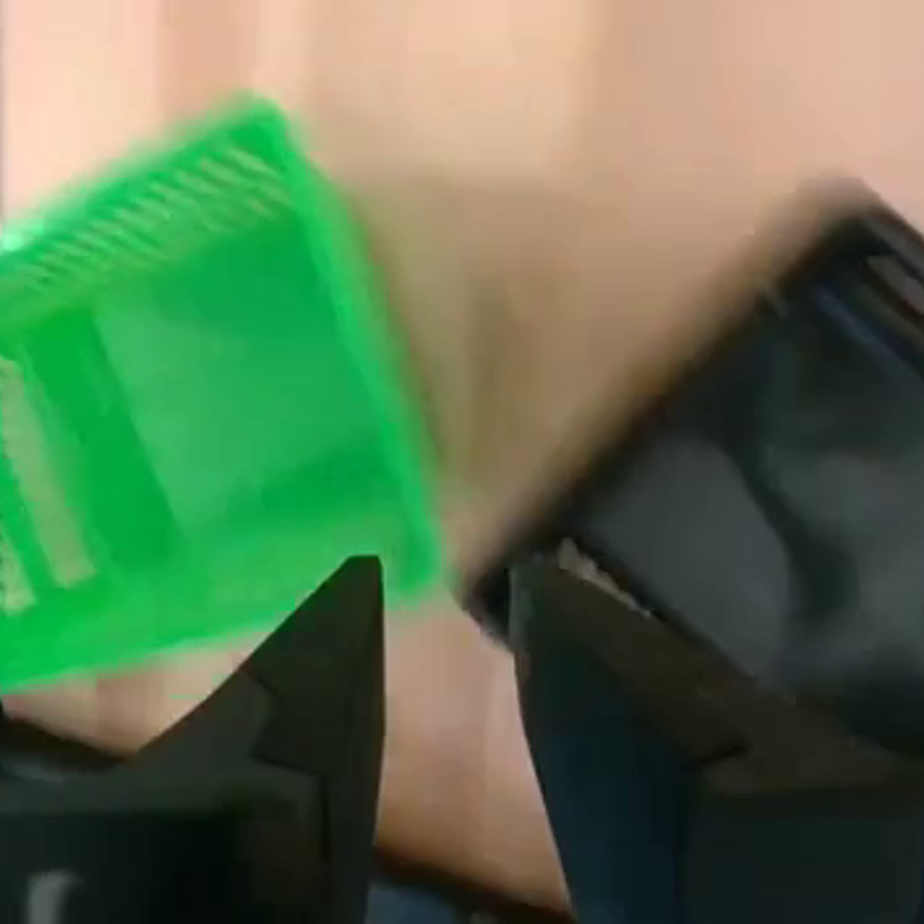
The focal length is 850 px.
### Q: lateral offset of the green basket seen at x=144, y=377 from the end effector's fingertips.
0.084 m to the left.

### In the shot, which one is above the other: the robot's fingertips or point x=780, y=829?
In the shot, the robot's fingertips are above point x=780, y=829.

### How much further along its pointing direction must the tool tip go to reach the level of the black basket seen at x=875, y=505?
Approximately 0.087 m.

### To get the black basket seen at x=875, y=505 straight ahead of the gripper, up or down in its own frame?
The gripper should go down.

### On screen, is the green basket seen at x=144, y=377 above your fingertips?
Yes.

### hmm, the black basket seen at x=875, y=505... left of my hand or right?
Right, as far as I can tell.

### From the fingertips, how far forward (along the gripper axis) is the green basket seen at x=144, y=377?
0.161 m or so.

